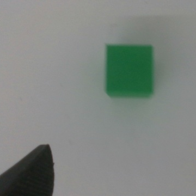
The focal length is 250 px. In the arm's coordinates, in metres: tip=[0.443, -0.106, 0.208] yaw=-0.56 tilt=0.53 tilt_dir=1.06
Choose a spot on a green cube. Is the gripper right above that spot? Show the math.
Green cube: at (129, 71)
Where the gripper would land: (133, 143)
Gap right in the image ≈ 0.000 m
Gap up in the image ≈ 0.077 m
Image right, in the arm's axes = (cos(yaw), sin(yaw)) = (cos(-0.56), sin(-0.56)) = (0.847, -0.531)
Image up, in the arm's axes = (-sin(yaw), cos(yaw)) = (0.531, 0.847)
Move = gap right * image right + gap up * image up = 0.000 * (0.847, -0.531) + 0.077 * (0.531, 0.847) = (0.041, 0.065) m
New position = tip + move = (0.443, -0.106) + (0.041, 0.065) = (0.484, -0.041) m
Distance to move = sqrt(0.041^2 + 0.065^2) = 0.077 m
Lined up (within 0.02 m)? 0.077 >= 0.02, so no
